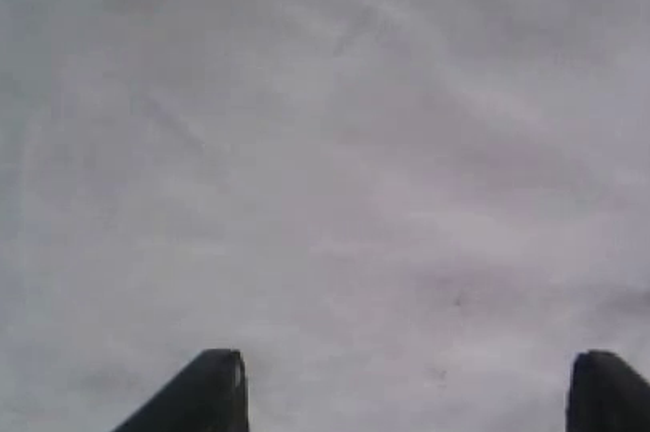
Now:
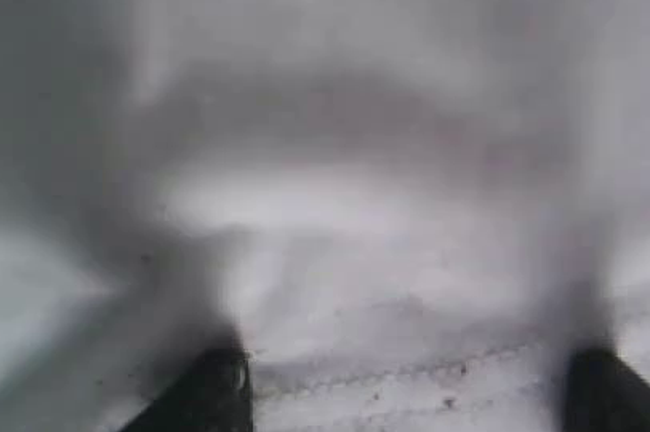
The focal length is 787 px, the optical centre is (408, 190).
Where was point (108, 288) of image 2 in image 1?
hidden
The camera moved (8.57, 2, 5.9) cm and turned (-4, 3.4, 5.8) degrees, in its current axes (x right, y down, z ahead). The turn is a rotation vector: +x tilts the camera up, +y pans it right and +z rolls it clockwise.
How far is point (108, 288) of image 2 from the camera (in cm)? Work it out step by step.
In image 1: hidden, so can't triangulate
Depth ≈ 11.6 cm
